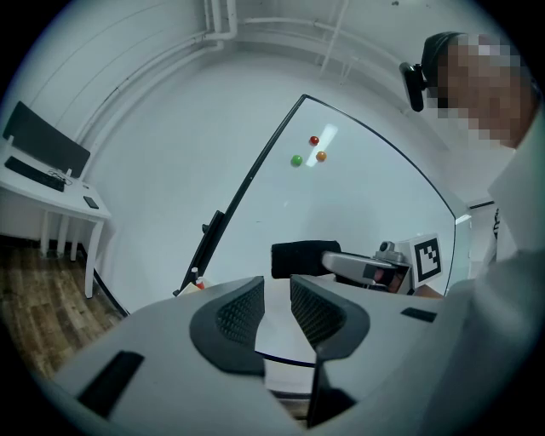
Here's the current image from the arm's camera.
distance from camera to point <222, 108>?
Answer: 38.1 centimetres
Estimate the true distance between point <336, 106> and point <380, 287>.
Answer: 64.3 centimetres
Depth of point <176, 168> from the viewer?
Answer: 33.3 centimetres
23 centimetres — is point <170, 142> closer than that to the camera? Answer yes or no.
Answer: no
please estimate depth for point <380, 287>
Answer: 13.3 centimetres
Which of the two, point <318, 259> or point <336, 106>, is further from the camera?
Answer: point <336, 106>
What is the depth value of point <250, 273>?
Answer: 29.6 centimetres
